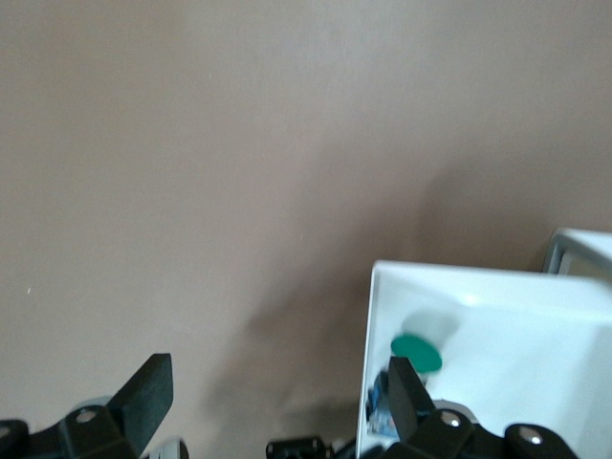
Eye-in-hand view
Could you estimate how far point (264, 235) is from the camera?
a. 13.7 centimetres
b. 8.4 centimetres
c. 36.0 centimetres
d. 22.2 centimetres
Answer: c
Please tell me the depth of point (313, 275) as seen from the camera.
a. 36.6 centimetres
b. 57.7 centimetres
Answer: a
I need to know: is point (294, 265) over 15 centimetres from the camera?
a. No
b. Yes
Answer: b
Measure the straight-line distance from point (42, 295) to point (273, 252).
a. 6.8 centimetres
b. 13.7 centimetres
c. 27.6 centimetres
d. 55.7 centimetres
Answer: c
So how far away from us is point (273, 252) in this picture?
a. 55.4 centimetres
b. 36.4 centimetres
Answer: b
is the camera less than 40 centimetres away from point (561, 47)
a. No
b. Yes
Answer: b
